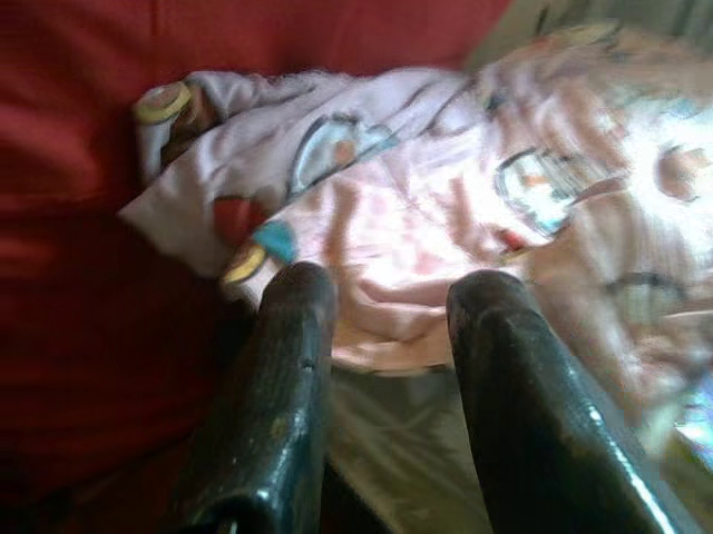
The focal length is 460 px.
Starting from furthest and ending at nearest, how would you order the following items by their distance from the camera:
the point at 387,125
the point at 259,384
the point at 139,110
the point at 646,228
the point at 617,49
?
the point at 617,49, the point at 387,125, the point at 139,110, the point at 646,228, the point at 259,384

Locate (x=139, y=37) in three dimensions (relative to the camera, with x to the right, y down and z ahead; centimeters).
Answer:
(-19.2, -20.4, 39.0)

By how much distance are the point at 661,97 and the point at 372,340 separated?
2.918 ft

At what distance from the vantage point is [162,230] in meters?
0.45

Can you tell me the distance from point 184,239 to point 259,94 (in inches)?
7.39

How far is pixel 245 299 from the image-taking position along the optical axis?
40.5 centimetres

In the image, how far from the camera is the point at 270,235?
1.375 feet

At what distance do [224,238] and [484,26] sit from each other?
605 millimetres

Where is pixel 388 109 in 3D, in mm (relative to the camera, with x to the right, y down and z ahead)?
(38, -205, 575)

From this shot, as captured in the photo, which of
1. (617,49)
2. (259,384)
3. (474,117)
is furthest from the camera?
(617,49)

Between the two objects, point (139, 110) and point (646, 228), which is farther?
point (139, 110)

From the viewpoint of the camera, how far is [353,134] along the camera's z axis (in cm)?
51.6

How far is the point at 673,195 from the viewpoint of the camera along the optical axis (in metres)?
0.59

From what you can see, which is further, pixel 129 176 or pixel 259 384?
pixel 129 176

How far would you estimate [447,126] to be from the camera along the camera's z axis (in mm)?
618

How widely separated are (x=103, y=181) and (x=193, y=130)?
104 mm

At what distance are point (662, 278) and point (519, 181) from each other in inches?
10.29

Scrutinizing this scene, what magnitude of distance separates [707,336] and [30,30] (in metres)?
0.57

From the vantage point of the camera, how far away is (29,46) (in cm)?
33.5

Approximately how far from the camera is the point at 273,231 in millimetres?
422

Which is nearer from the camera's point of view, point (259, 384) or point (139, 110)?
point (259, 384)

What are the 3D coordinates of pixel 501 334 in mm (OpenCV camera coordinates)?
(23, 11, 72)

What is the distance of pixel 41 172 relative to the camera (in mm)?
402
